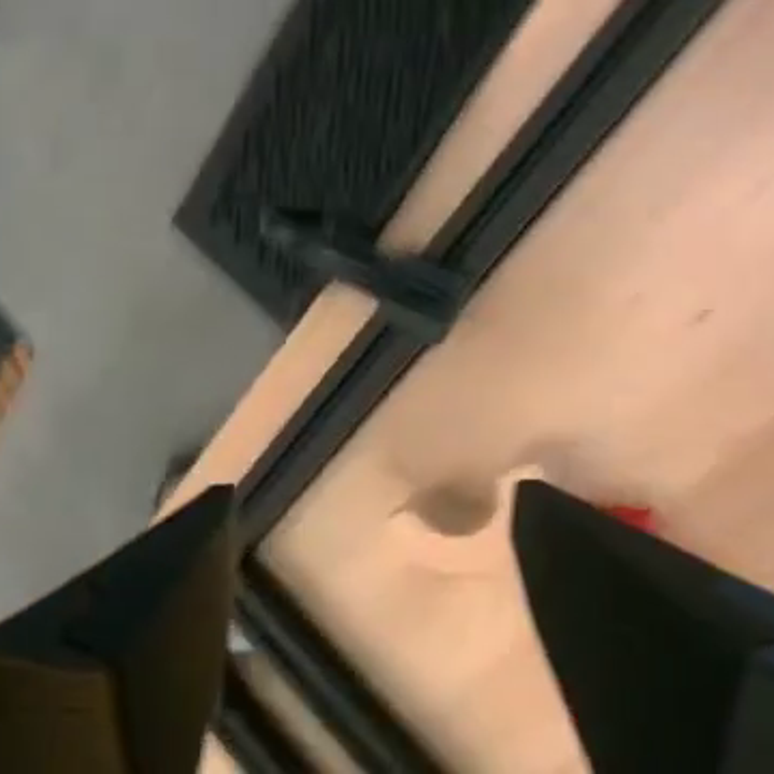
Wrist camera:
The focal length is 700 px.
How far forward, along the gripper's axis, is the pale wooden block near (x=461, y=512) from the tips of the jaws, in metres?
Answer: About 0.136 m.
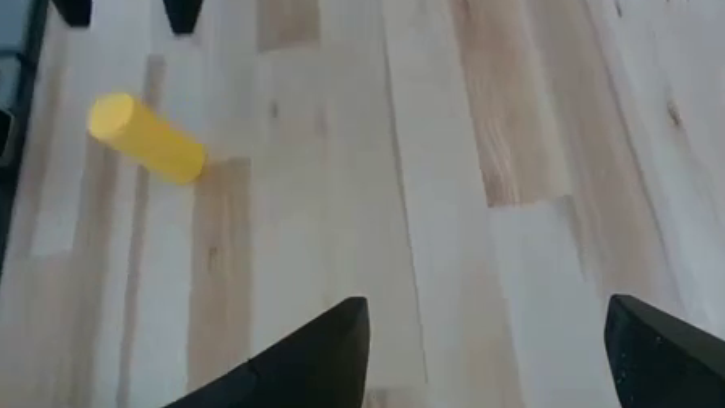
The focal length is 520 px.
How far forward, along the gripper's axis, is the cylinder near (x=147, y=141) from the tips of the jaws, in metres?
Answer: About 0.192 m.
